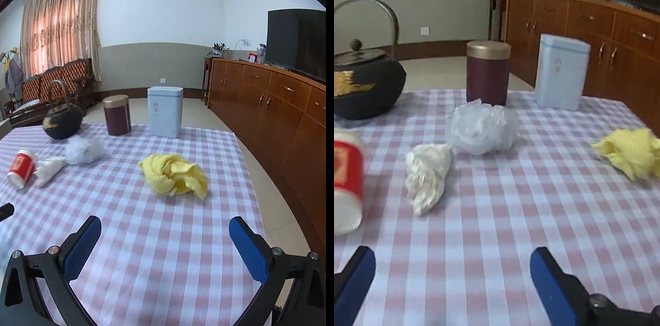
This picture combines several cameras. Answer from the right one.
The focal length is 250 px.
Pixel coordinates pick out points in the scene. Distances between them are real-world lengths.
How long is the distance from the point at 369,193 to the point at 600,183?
25.4 cm

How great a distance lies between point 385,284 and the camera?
0.152 m

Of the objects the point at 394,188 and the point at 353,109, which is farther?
the point at 353,109

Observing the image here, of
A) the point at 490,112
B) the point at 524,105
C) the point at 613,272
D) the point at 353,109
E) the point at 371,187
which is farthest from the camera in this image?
the point at 524,105

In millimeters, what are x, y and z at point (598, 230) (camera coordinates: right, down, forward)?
(100, 62, 220)

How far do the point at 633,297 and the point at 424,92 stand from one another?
1.444 ft

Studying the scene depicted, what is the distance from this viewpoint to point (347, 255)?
163 mm

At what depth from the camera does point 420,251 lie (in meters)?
0.181

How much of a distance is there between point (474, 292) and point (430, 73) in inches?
81.52

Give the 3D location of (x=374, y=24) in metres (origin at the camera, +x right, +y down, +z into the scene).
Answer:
(-1.101, -1.376, 1.920)

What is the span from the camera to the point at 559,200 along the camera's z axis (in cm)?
24.7

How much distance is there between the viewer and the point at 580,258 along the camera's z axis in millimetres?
193

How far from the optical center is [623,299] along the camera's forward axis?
0.163 m

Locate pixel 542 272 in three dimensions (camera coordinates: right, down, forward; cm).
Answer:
(2.1, 4.7, 10.1)

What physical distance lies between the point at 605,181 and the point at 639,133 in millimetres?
74

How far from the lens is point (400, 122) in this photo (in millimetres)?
340

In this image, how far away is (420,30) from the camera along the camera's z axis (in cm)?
215.8

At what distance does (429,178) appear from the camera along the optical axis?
0.689 ft

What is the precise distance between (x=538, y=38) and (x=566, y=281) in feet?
6.085

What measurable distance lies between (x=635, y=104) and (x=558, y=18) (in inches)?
30.01

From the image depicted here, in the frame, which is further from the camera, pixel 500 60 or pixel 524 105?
pixel 524 105

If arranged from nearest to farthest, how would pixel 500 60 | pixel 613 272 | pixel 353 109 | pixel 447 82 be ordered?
1. pixel 613 272
2. pixel 353 109
3. pixel 500 60
4. pixel 447 82

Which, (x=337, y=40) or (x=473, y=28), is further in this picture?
(x=473, y=28)
